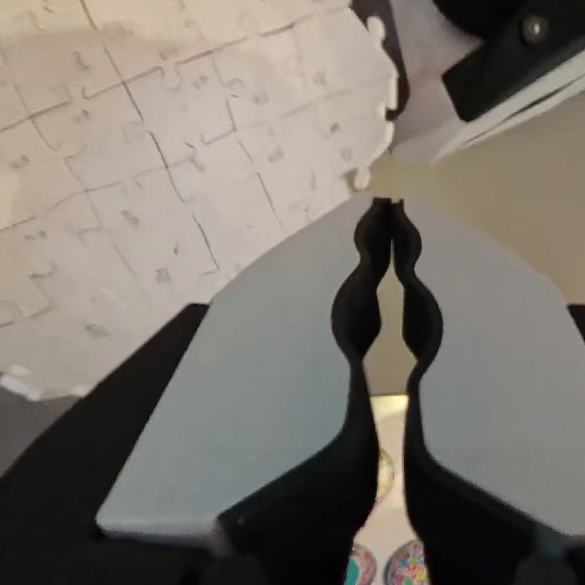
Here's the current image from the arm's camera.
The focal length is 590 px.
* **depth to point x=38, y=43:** 15 cm
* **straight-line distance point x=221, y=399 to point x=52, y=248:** 10 cm
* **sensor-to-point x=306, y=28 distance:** 16 cm
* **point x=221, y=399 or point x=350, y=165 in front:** point x=221, y=399
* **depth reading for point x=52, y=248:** 16 cm
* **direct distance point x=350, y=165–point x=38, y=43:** 8 cm
